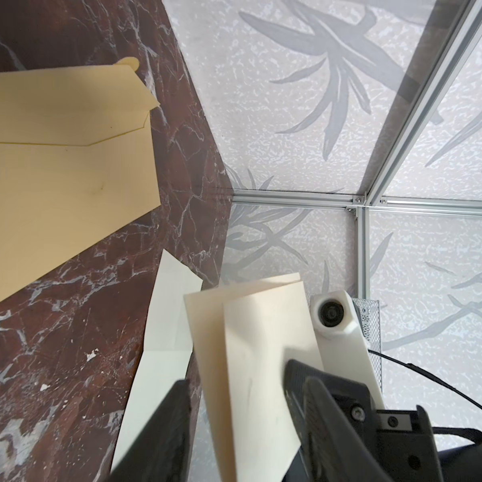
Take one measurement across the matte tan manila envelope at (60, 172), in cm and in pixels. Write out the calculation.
Real size ≈ 13.6 cm
Opposite edges: (16, 72), (92, 244)
Size in pixels = √((92 − 16)² + (244 − 72)²) = 188 px
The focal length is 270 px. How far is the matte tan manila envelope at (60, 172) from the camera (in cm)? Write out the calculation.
Distance from the camera = focal length × real size / size in pixels = 270 × 13.6 / 188 = 19.5 cm
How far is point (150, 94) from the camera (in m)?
0.280
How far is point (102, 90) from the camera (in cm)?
22.3
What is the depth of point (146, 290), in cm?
35.8
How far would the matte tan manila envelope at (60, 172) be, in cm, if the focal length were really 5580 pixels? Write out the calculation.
Distance from the camera = focal length × real size / size in pixels = 5580 × 13.6 / 188 = 403.7 cm
